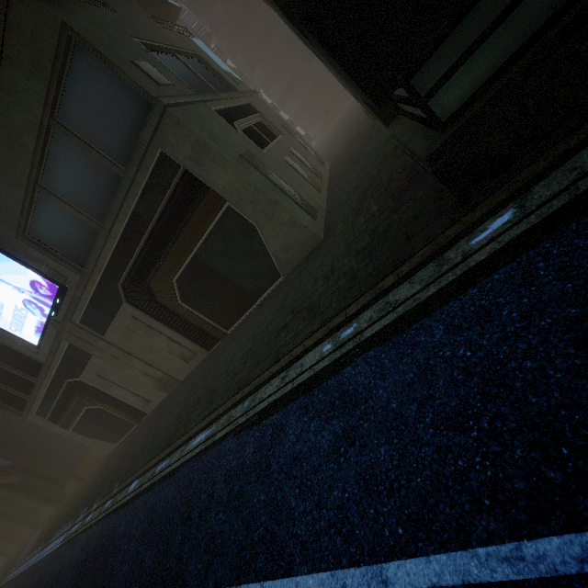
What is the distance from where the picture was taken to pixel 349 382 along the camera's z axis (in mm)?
4457

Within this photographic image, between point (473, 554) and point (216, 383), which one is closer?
point (473, 554)

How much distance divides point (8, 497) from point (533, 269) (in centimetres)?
4860

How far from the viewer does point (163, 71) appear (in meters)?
10.0

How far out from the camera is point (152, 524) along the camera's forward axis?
24.1 ft

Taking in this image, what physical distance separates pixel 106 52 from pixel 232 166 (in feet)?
14.0

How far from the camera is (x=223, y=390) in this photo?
9023 millimetres

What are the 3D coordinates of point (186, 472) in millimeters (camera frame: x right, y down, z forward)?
(-2794, 4625, 7609)

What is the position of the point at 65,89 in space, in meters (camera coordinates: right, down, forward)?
(-6.70, -6.00, 8.62)

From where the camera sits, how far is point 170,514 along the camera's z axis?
6.82m

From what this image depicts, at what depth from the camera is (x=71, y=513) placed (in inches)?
773

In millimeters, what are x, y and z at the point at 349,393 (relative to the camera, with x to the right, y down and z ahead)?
(814, 1460, 4305)

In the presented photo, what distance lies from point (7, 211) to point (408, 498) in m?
15.2

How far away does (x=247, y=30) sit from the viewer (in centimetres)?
3791

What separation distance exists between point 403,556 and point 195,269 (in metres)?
10.8

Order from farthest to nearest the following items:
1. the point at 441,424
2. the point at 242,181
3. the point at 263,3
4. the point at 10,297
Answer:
1. the point at 263,3
2. the point at 10,297
3. the point at 242,181
4. the point at 441,424

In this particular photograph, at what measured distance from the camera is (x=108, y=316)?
13.8 meters

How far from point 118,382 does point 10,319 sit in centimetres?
586

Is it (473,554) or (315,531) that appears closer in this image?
(473,554)

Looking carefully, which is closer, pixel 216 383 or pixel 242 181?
pixel 242 181

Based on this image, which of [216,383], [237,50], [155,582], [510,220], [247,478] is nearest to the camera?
[510,220]

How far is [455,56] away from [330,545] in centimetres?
624

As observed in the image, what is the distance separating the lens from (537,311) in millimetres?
2818
